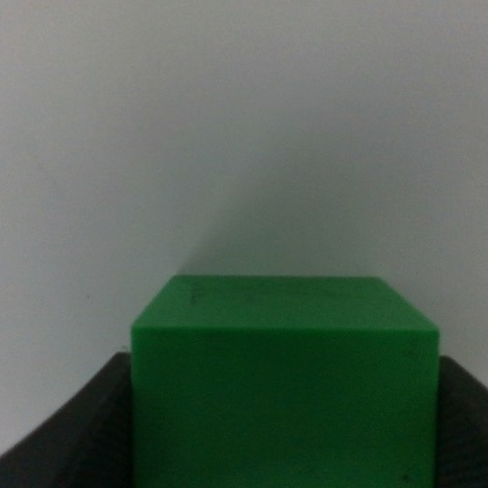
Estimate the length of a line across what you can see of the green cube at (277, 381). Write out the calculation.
Actual size ≈ 5.2 cm
Edges: (133, 381), (437, 381)
Size in the image = 437 − 133 = 304 px
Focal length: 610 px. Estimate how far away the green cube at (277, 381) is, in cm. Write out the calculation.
Distance = focal length × actual size ÷ size in the image = 610 × 5.2 ÷ 304 = 10.4 cm
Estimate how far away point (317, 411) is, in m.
0.104
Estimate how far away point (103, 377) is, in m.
0.104
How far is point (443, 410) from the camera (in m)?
0.102
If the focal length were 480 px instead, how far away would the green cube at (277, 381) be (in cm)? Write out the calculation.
Distance = focal length × actual size ÷ size in the image = 480 × 5.2 ÷ 304 = 8.2 cm
